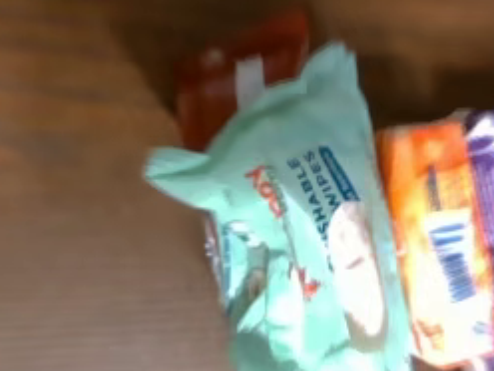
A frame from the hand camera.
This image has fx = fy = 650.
[request] Suppose a light puff of air blows the orange wrapper @ (x=257, y=60) slightly toward the camera's left. Do the orange wrapper @ (x=257, y=60) and the small orange packet @ (x=425, y=166) end up further apart or closer together?
[reply] further apart
[request] Project the centers of the teal packet @ (x=283, y=176) and the small orange packet @ (x=425, y=166) onto the image's horizontal axis. Which end of the resulting interval, right or left, comes from the small orange packet @ (x=425, y=166)?
[reply] right
[request] If the photo were flipped upside down, which of the teal packet @ (x=283, y=176) or the orange wrapper @ (x=257, y=60) would end up nearer the top edge?
[reply] the teal packet
